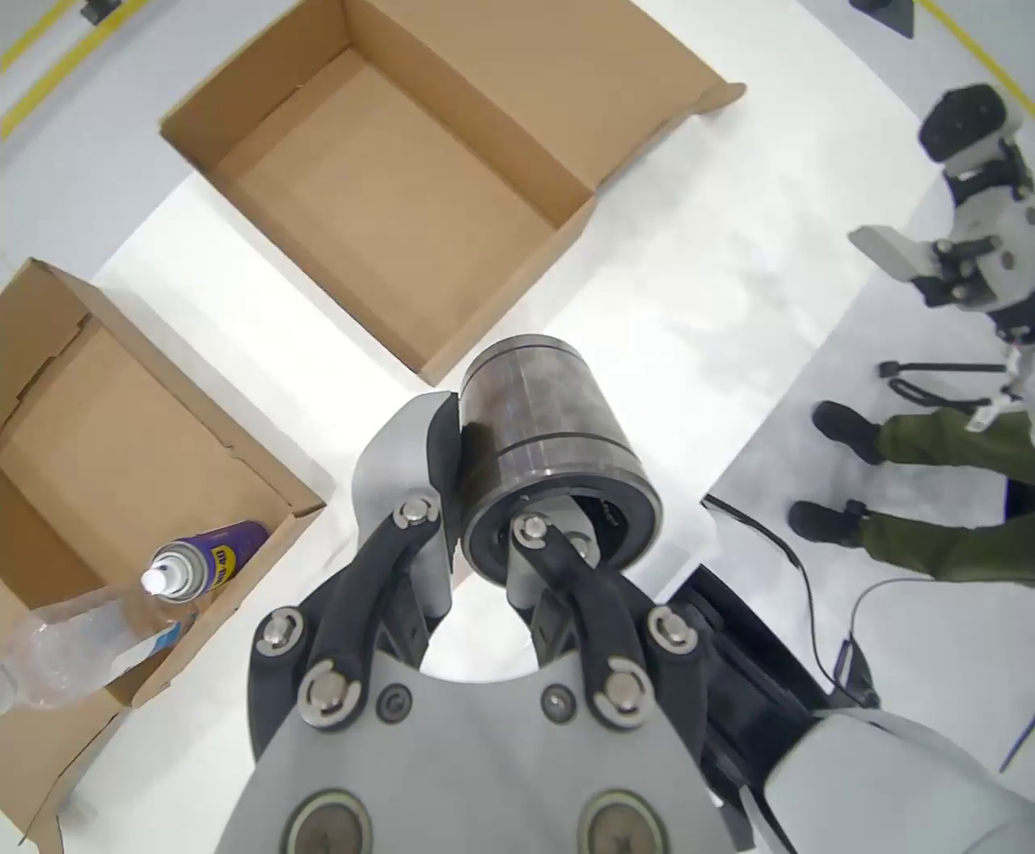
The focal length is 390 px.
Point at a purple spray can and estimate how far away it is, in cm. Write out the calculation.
Position in the image: (217, 552)
Endpoints: (195, 535), (219, 587)
Span in the image = sqrt((219 - 195)^2 + (587 - 535)^2) = 57 px
Real span: about 4.2 cm
Distance = focal length * real span / span in the image = 390 * 4.2 / 57 = 28.7 cm
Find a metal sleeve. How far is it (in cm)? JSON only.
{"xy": [550, 454], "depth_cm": 10.6}
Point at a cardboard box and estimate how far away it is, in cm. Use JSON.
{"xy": [98, 454], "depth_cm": 34.7}
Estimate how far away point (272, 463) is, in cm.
34.4
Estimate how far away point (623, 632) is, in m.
0.07
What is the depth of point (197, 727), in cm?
34.7
